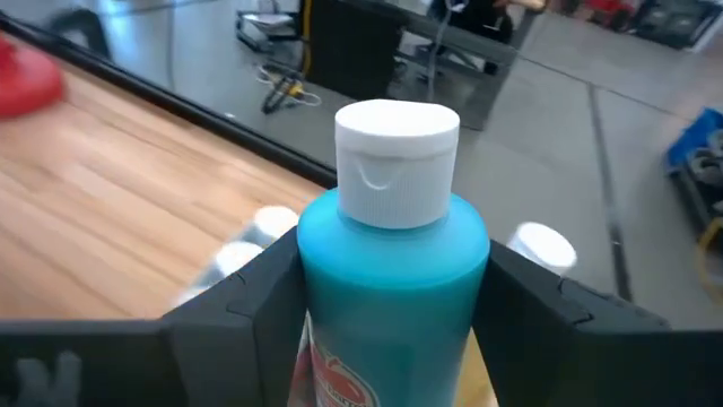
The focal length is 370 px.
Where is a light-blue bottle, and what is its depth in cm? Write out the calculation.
Position in the image: (395, 241)
Edge pixels: (301, 253), (488, 253)
Apparent span = 488 − 301 = 187 px
Physical span ≈ 4.3 cm
Distance from the camera = focal length × physical span ÷ apparent span = 370 × 4.3 ÷ 187 = 8.5 cm
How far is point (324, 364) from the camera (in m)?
0.096
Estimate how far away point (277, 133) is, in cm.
195.6
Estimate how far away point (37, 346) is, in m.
0.033
